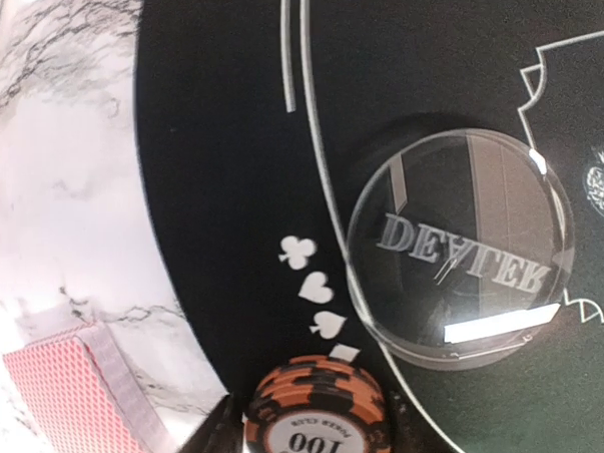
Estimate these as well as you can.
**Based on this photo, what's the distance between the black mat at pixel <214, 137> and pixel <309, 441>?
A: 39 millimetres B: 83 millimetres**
B: 83 millimetres

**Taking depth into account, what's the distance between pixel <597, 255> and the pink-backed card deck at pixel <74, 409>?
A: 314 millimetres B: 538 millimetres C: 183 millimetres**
C: 183 millimetres

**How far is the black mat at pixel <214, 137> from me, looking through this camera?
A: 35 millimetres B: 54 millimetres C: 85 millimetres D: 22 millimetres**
C: 85 millimetres

